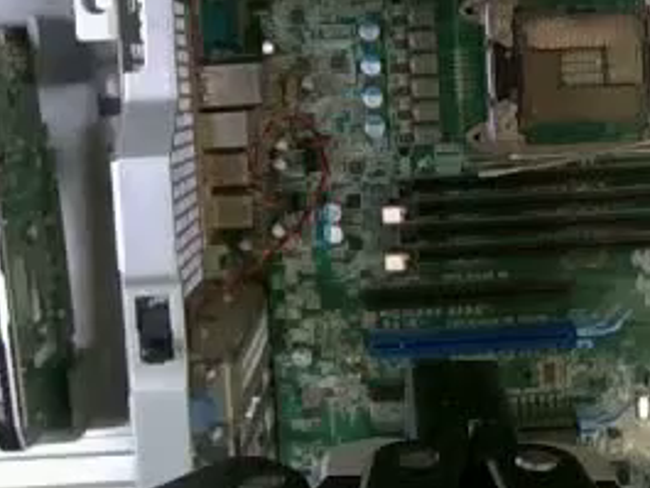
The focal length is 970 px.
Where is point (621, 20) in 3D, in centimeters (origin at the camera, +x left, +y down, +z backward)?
(-13.0, -9.7, -40.8)

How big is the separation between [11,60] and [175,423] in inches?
6.97

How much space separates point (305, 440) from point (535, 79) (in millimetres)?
191

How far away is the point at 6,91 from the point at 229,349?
137 millimetres

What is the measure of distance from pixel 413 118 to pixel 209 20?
0.098 m

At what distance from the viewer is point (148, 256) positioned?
281 mm

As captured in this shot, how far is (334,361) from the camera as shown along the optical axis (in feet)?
1.452

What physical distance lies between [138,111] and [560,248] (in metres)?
0.216

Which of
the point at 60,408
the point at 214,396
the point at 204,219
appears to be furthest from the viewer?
the point at 60,408

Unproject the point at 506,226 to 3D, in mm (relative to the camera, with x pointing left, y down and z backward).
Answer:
(-80, -8, -425)

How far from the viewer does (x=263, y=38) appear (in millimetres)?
420

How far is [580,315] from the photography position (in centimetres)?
43.1

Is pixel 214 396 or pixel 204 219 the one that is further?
pixel 204 219

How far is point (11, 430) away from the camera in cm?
39.6

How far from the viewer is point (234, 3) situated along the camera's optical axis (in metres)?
0.417

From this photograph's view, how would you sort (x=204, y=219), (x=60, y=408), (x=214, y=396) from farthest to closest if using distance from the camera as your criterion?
1. (x=60, y=408)
2. (x=204, y=219)
3. (x=214, y=396)

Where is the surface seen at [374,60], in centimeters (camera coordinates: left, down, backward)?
(-2.1, -8.0, -41.3)

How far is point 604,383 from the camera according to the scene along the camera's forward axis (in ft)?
1.438

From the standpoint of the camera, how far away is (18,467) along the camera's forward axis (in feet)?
1.547

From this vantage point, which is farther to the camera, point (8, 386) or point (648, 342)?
point (648, 342)

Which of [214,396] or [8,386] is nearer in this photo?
[214,396]

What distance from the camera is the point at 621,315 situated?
43.2cm
